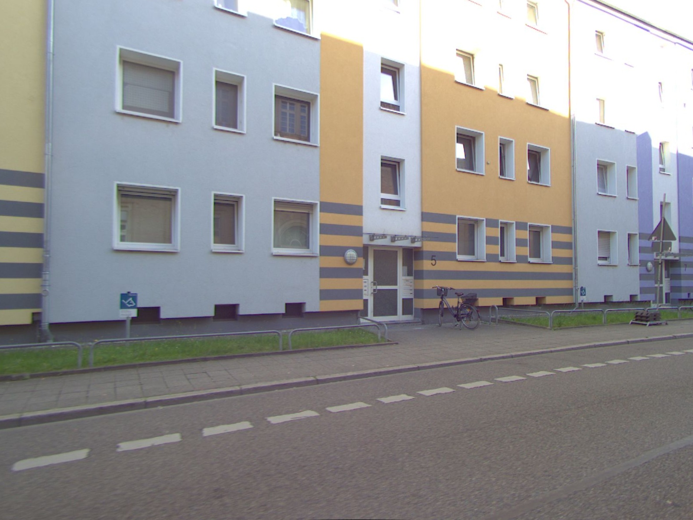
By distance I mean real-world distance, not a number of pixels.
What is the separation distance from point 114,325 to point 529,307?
13004 mm

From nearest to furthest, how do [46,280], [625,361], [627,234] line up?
[625,361] → [46,280] → [627,234]

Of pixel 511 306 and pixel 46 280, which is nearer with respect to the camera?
pixel 46 280

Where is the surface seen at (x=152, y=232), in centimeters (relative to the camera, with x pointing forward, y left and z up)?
(987, 441, 60)

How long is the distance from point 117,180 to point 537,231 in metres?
13.8

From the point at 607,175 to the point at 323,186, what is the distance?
13238 mm

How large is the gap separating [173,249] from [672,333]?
42.2 feet

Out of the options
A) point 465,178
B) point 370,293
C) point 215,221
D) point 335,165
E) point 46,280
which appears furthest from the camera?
point 465,178

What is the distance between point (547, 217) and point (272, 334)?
37.3 feet

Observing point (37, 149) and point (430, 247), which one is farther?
point (430, 247)

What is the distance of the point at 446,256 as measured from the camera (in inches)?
520

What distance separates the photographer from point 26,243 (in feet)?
27.3

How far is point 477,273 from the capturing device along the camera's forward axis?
1382 cm

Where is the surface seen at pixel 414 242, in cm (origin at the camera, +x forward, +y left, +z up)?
(1271, -204, 51)

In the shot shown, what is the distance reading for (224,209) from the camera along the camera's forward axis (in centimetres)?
1058

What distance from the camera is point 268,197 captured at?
10547 mm

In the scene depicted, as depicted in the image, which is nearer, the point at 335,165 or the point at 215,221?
the point at 215,221

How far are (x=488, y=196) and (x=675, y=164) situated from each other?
39.8 ft

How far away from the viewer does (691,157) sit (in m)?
20.1

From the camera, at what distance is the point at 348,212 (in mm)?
11592

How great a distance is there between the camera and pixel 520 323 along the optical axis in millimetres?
12023

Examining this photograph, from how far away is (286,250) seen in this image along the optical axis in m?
11.1

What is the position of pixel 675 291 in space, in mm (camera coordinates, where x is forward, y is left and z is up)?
(19263, -15280, -1409)
